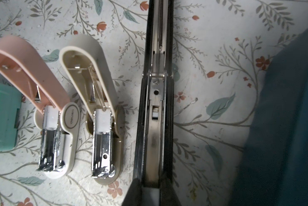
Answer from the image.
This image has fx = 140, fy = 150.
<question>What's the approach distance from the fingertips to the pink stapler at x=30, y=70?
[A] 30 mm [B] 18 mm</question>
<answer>A</answer>
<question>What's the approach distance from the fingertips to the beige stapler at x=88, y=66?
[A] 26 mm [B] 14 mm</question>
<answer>A</answer>
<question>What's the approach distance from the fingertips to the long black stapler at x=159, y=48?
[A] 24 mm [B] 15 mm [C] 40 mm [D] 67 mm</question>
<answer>D</answer>
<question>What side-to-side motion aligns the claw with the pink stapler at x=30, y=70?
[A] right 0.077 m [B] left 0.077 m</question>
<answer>B</answer>
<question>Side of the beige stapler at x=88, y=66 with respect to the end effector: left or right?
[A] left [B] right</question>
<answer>A</answer>
